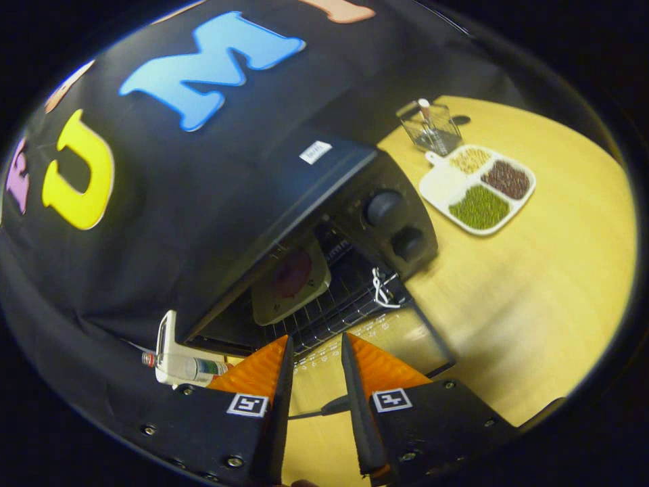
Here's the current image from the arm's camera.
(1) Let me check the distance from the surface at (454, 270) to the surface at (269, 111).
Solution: 0.440 m
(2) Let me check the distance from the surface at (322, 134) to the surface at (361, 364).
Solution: 0.262 m
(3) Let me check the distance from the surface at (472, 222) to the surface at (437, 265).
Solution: 0.083 m
